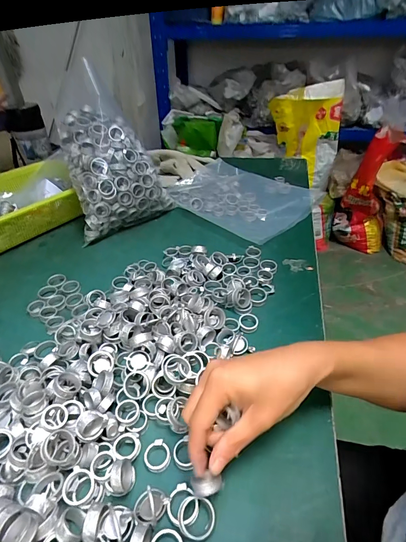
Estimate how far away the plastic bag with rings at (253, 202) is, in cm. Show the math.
Opposite edges: (178, 182), (299, 222)
Real span ≈ 27.1 cm
Apparent span = √((299 − 178)² + (222 − 182)²) = 127 px
Focal length ≈ 320 px
Depth = focal length × real span ÷ apparent span = 320 × 27.1 ÷ 127 = 68.3 cm
